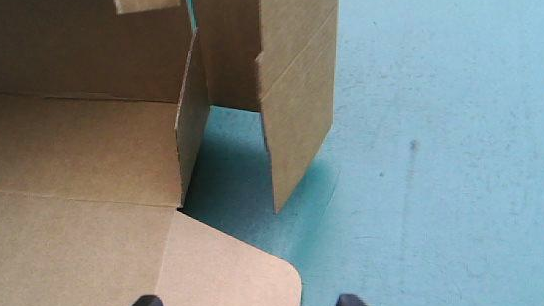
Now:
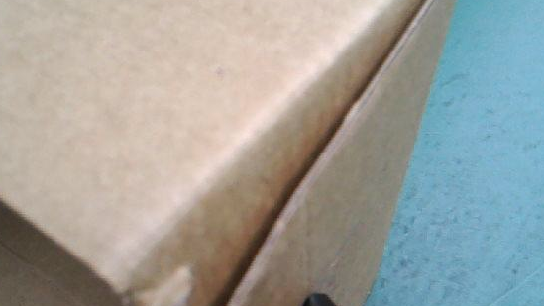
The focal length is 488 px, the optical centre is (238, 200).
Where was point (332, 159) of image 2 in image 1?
out of view
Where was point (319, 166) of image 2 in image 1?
out of view
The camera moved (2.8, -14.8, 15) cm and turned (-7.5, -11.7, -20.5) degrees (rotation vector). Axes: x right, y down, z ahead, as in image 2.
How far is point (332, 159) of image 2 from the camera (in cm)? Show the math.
Same point in image 1: out of view, so can't triangulate
Depth by eye: about 8.5 cm
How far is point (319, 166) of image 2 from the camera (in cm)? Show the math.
Same point in image 1: out of view, so can't triangulate
Depth by eye: about 8.3 cm
